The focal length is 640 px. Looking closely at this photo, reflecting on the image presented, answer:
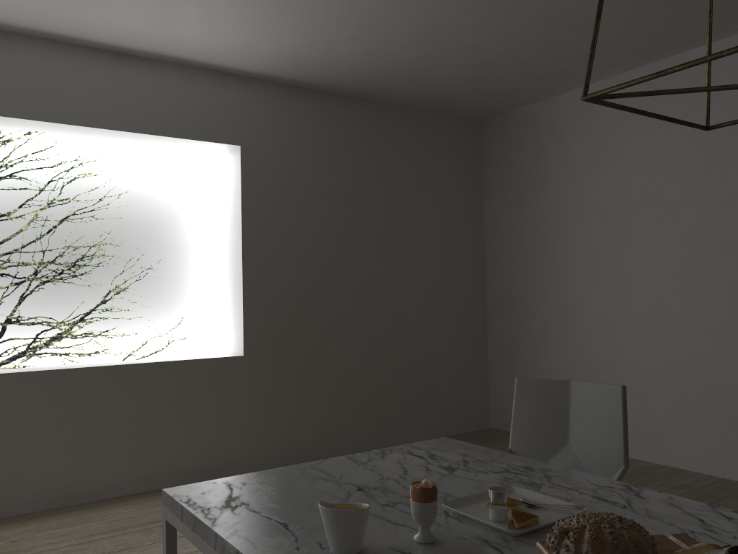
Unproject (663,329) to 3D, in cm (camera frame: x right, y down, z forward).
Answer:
(173, 31, 375)

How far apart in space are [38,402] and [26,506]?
50cm

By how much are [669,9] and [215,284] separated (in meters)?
2.99

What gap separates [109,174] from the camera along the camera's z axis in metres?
3.81

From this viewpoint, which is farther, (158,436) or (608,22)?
(158,436)

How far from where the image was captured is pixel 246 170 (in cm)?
386

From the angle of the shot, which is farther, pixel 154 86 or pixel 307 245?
pixel 307 245

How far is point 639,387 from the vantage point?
387cm

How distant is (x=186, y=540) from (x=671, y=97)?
347 centimetres

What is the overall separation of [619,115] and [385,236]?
168cm

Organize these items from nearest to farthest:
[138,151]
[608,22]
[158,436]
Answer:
1. [608,22]
2. [158,436]
3. [138,151]

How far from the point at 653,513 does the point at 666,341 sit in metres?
2.74

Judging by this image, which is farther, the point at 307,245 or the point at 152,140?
the point at 307,245

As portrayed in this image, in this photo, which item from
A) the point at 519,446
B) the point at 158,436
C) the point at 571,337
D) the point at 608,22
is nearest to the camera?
the point at 519,446

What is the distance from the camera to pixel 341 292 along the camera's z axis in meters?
4.21

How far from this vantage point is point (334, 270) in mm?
4182

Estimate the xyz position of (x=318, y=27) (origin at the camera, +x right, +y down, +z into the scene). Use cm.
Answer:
(-25, -125, 320)

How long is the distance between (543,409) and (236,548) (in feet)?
4.08

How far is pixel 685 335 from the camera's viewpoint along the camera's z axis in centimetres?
364

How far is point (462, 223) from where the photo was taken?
4.83 meters

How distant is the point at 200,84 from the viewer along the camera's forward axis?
147 inches

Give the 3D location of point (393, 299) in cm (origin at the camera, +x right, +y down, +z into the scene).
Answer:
(17, 15, 444)

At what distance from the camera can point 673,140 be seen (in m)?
3.69
